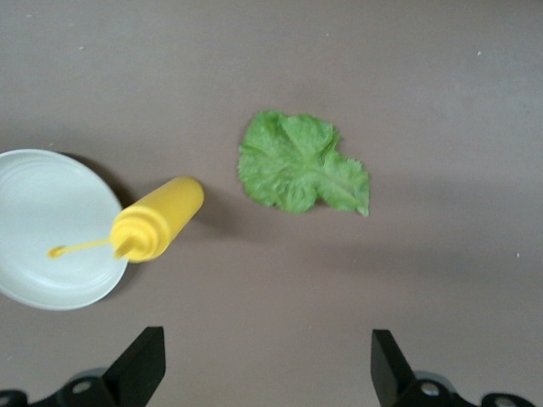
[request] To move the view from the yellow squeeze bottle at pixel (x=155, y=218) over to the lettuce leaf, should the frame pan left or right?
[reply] right
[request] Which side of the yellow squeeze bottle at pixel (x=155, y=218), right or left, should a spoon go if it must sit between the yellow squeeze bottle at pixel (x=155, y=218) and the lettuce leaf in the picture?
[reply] right
